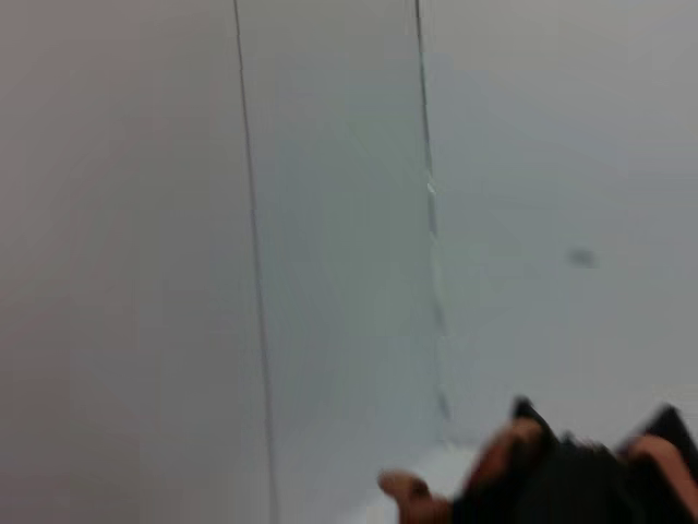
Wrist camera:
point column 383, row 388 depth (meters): 0.845
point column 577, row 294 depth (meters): 0.894
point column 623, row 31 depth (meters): 0.822
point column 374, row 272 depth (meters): 0.830
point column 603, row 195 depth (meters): 0.866
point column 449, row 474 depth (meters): 0.873
